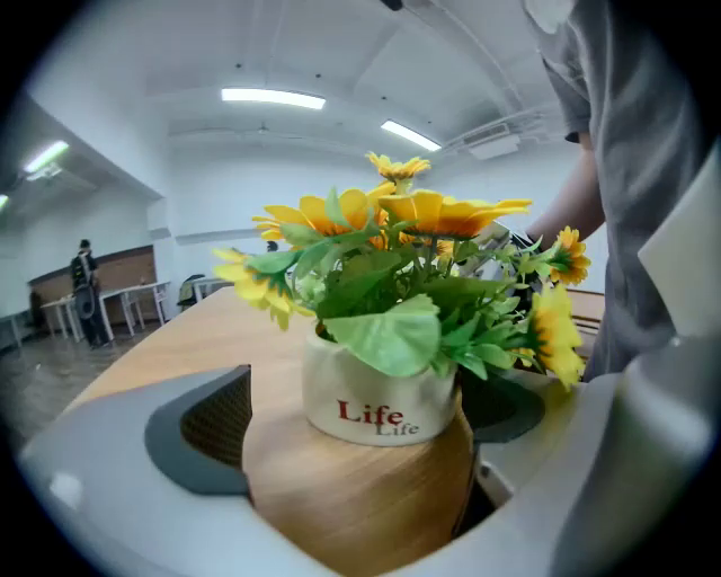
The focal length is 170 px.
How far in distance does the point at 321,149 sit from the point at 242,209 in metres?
1.969

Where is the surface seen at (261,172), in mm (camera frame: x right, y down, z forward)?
(-1778, -2006, 2481)

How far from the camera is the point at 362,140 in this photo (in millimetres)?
2929

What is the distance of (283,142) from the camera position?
97.21 inches

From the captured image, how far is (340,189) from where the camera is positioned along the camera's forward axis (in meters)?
3.276

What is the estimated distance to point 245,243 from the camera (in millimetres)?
2639

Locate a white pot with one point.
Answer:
[380,402]

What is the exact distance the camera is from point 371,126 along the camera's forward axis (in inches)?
100.47

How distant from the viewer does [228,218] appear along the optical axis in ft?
7.754

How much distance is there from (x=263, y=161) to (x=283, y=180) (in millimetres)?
535

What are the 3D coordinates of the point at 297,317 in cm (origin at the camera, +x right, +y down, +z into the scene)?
(-14.3, 7.5, 36.8)

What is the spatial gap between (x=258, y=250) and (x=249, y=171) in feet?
4.771

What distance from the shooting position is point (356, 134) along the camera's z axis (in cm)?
276.1

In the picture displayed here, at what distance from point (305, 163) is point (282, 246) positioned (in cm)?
169.5

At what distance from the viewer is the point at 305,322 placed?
33.7 cm
